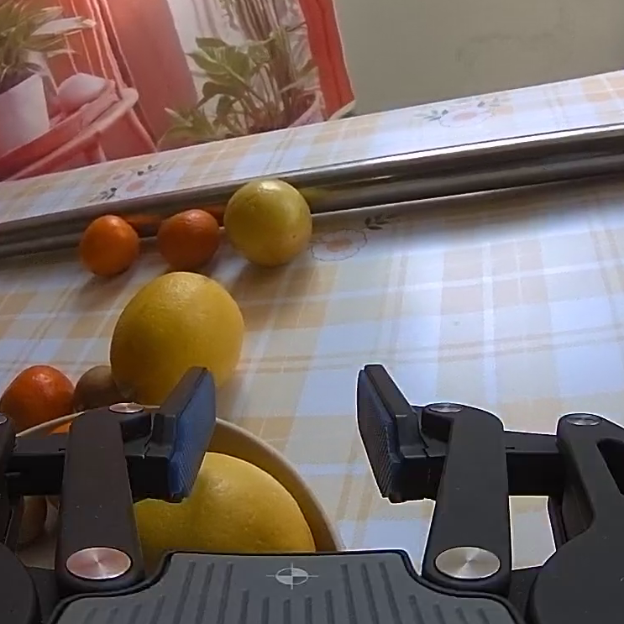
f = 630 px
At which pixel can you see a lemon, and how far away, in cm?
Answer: (267, 222), 32.5 cm
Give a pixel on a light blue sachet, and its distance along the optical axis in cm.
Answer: no light blue sachet in view
